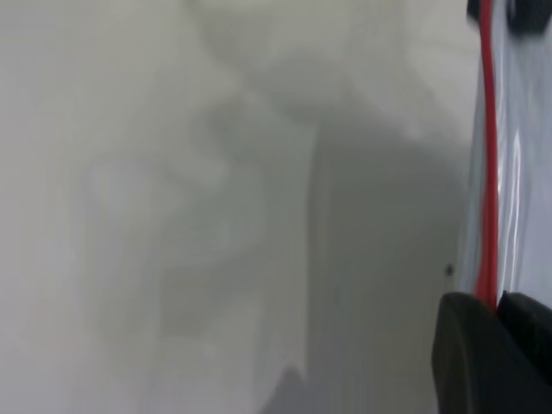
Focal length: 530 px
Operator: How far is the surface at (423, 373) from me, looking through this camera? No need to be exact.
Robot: 23 cm
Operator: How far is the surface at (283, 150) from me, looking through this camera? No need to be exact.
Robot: 26 cm
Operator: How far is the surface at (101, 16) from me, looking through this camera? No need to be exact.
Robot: 28 cm
